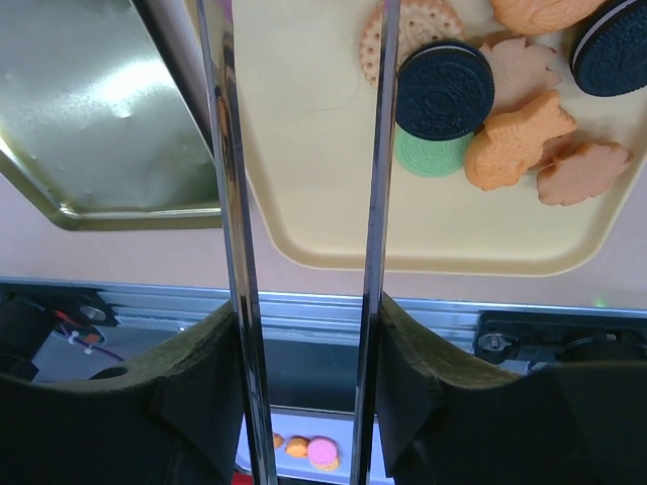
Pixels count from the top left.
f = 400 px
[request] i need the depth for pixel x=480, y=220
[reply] 26.4 cm, roughly.
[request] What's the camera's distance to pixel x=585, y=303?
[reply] It's about 31.9 cm away.
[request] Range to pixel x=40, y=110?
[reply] I'd say 25.7 cm.
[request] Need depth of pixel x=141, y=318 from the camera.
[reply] Looks like 46.8 cm.
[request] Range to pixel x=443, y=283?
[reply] I'd estimate 32.6 cm.
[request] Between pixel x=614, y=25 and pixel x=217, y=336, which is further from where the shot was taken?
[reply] My answer is pixel x=614, y=25.
